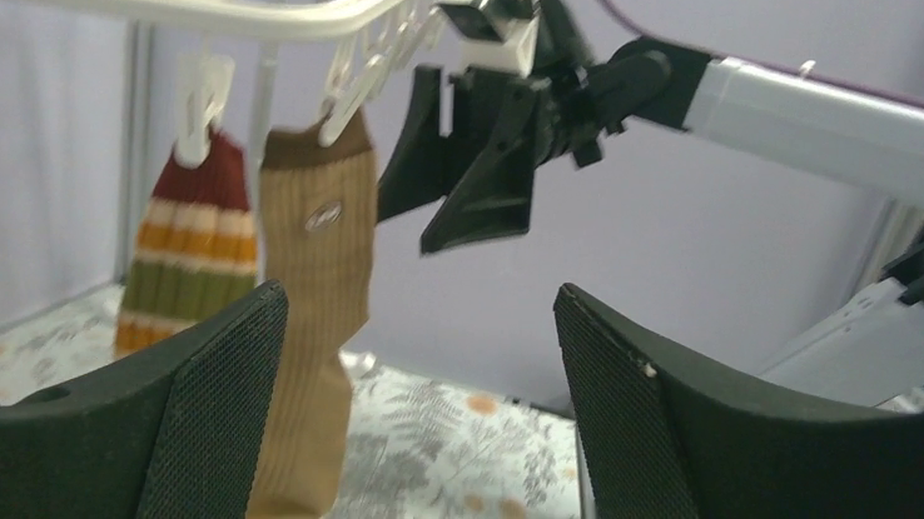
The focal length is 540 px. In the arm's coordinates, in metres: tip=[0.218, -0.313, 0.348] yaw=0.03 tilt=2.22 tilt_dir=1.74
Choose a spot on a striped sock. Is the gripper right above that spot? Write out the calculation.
Striped sock: pixel (192, 249)
Where the gripper would land: below the image
Offset right in the image ≈ -0.111 m
Offset up in the image ≈ 0.115 m
Image right, in the arm's axes = (cos(yaw), sin(yaw)) = (cos(0.03), sin(0.03)) = (1.000, 0.030)
Image up, in the arm's axes = (-sin(yaw), cos(yaw)) = (-0.030, 1.000)
Move = offset right × image right + offset up × image up = -0.111 × (1.000, 0.030) + 0.115 × (-0.030, 1.000) = (-0.114, 0.112) m
New position = tip + move = (0.218, -0.313) + (-0.114, 0.112) = (0.104, -0.201) m
Distance to move = √((-0.114)² + 0.112²) = 0.160 m
Lined up (within 0.02 m)? 0.160 ≥ 0.02, so no
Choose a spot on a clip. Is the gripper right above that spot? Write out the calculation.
Clip: pixel (339, 106)
Where the gripper would land: below the image
Offset right in the image ≈ -0.058 m
Offset up in the image ≈ 0.170 m
Image right, in the arm's axes = (cos(yaw), sin(yaw)) = (cos(0.03), sin(0.03)) = (1.000, 0.030)
Image up, in the arm's axes = (-sin(yaw), cos(yaw)) = (-0.030, 1.000)
Move = offset right × image right + offset up × image up = -0.058 × (1.000, 0.030) + 0.170 × (-0.030, 1.000) = (-0.063, 0.168) m
New position = tip + move = (0.218, -0.313) + (-0.063, 0.168) = (0.155, -0.145) m
Distance to move = √((-0.063)² + 0.168²) = 0.179 m
Lined up (within 0.02 m)? 0.179 ≥ 0.02, so no
